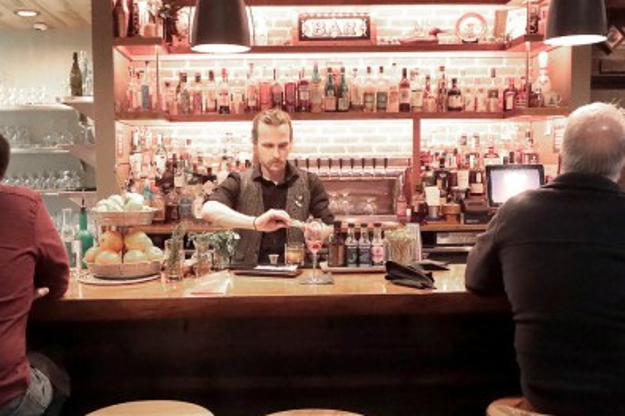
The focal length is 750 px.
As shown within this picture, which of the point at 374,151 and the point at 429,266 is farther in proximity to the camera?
the point at 374,151

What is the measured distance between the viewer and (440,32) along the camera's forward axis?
6.11m

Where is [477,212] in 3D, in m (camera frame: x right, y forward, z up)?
(1.27, 5.90, -0.05)

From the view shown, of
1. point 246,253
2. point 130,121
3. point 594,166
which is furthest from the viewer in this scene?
point 130,121

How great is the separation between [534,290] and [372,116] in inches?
147

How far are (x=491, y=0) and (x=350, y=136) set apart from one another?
1564 millimetres

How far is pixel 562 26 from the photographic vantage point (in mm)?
3655

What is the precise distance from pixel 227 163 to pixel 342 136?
37.8 inches

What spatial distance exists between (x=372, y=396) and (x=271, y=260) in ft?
2.44

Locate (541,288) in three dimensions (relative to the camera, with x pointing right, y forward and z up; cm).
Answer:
(65, 217, -23)

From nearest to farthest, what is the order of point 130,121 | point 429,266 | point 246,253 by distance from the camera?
point 429,266 < point 246,253 < point 130,121

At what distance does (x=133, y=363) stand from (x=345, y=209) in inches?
126

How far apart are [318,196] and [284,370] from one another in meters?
1.79

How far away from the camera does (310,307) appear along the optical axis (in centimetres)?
254

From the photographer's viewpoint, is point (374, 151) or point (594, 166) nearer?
point (594, 166)

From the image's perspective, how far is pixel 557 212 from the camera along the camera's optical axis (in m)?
2.18

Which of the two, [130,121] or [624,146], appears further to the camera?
[130,121]

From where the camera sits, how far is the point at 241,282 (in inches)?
110

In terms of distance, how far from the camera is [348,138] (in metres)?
6.11

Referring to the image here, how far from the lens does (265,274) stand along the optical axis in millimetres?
2970

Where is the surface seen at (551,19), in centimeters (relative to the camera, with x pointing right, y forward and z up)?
(113, 370, 89)

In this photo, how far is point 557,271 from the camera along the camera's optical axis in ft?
7.04

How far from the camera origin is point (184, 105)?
5.81 m
